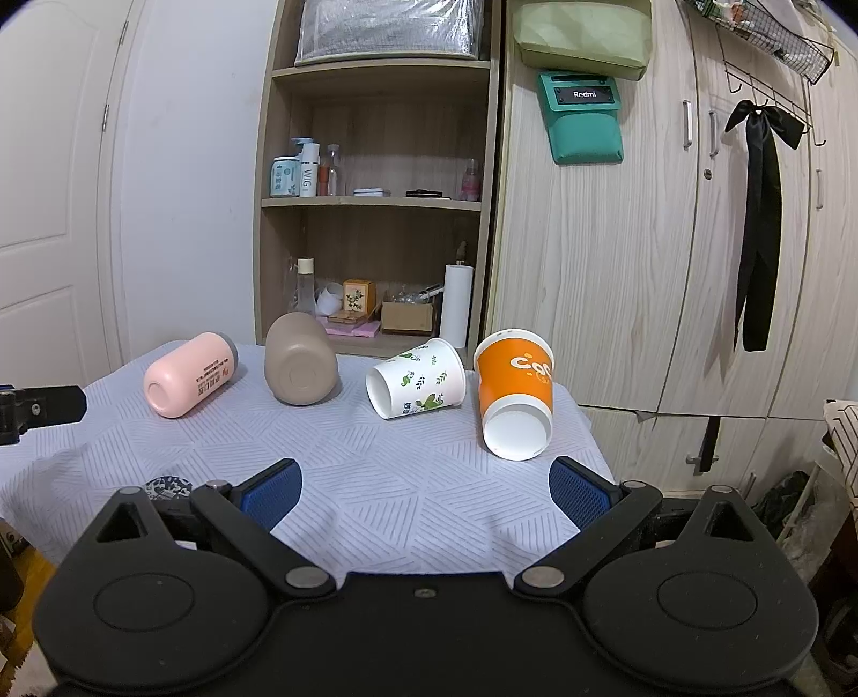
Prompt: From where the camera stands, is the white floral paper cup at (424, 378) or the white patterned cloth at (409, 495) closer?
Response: white patterned cloth

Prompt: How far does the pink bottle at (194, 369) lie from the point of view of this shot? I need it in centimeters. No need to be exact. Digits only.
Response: 35

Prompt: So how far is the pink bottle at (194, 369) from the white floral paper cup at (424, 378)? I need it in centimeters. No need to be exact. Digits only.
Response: 23

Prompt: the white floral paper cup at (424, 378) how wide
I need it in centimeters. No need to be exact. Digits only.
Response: 6

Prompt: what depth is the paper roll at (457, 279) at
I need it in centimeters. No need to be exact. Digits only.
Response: 84

